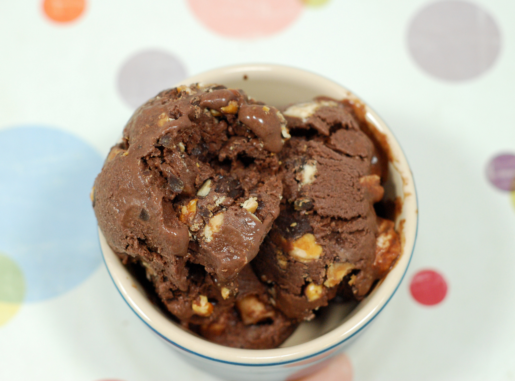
Measure the width of the bowl rim from the image. I need it in centimetres. Digits only.
8.7
Compute the real length of the scoop of ice cream @ column 325, row 213. I need it in centimetres. Digits only.
6.6
Roughly how long would you say the chopped nut @ column 386, row 246 is, in centimetres? Digits only.
1.6
